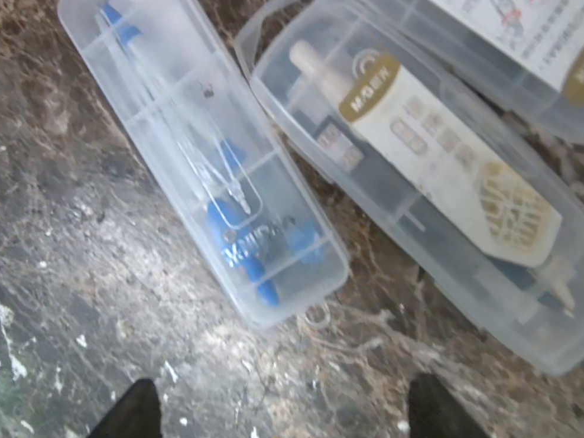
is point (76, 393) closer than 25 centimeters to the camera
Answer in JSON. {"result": true}
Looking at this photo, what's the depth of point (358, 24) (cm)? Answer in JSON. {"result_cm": 11.5}
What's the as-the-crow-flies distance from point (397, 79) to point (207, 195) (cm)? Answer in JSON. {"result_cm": 6.8}
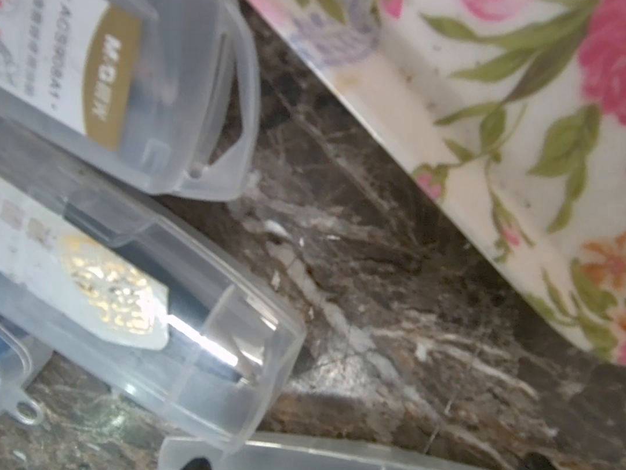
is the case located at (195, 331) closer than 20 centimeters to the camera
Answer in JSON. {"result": true}
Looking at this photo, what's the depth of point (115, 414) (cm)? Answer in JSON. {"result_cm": 13.7}
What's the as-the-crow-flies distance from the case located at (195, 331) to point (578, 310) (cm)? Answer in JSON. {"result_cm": 8.6}
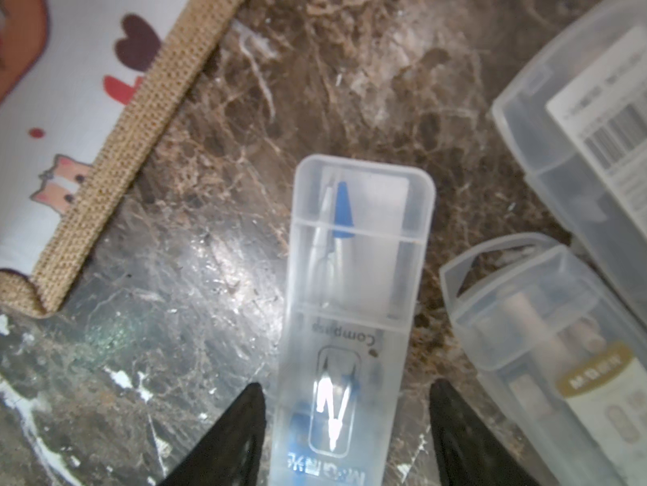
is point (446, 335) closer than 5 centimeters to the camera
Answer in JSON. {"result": false}
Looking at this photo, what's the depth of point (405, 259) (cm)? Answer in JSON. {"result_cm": 9.5}
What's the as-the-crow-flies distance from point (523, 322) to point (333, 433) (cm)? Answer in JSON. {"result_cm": 8.3}
